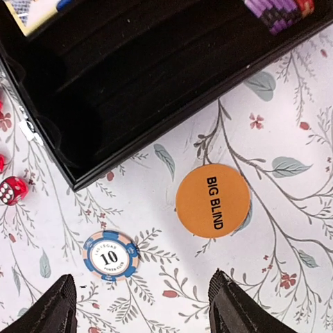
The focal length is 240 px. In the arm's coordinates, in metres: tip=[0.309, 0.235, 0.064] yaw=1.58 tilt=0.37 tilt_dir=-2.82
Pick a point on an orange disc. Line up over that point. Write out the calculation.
Orange disc: pixel (213, 201)
Spot straight below the gripper: (152, 235)
Gap right in the image ≈ 0.038 m
Gap up in the image ≈ 0.025 m
Image right, in the arm's axes = (cos(yaw), sin(yaw)) = (cos(1.58), sin(1.58)) = (-0.009, 1.000)
Image up, in the arm's axes = (-sin(yaw), cos(yaw)) = (-1.000, -0.009)
Move = gap right · image right + gap up · image up = 0.038 · (-0.009, 1.000) + 0.025 · (-1.000, -0.009) = (-0.025, 0.038) m
Goal = tip + move = (0.309, 0.235) + (-0.025, 0.038) = (0.284, 0.273) m
Length of the move = √((-0.025)² + 0.038²) = 0.045 m
Lined up already (within 0.02 m)? 0.045 ≥ 0.02, so no
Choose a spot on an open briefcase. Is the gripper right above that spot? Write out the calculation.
Open briefcase: pixel (145, 142)
Spot straight below the gripper: (152, 235)
Gap right in the image ≈ 0.000 m
Gap up in the image ≈ 0.061 m
Image right, in the arm's axes = (cos(yaw), sin(yaw)) = (cos(1.58), sin(1.58)) = (-0.009, 1.000)
Image up, in the arm's axes = (-sin(yaw), cos(yaw)) = (-1.000, -0.009)
Move = gap right · image right + gap up · image up = 0.000 · (-0.009, 1.000) + 0.061 · (-1.000, -0.009) = (-0.061, -0.001) m
Goal = tip + move = (0.309, 0.235) + (-0.061, -0.001) = (0.248, 0.234) m
Length of the move = √((-0.061)² + (-0.001)²) = 0.061 m
Lined up (within 0.02 m)? 0.061 ≥ 0.02, so no
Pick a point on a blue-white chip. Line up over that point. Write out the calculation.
Blue-white chip: pixel (111, 256)
Spot straight below the gripper: (152, 235)
Gap right in the image ≈ -0.028 m
Gap up in the image ≈ -0.015 m
Image right, in the arm's axes = (cos(yaw), sin(yaw)) = (cos(1.58), sin(1.58)) = (-0.009, 1.000)
Image up, in the arm's axes = (-sin(yaw), cos(yaw)) = (-1.000, -0.009)
Move = gap right · image right + gap up · image up = -0.028 · (-0.009, 1.000) + (-0.015) · (-1.000, -0.009) = (0.015, -0.028) m
Goal = tip + move = (0.309, 0.235) + (0.015, -0.028) = (0.324, 0.207) m
Length of the move = √(0.015² + (-0.028)²) = 0.032 m
Lined up already (within 0.02 m)? 0.032 ≥ 0.02, so no
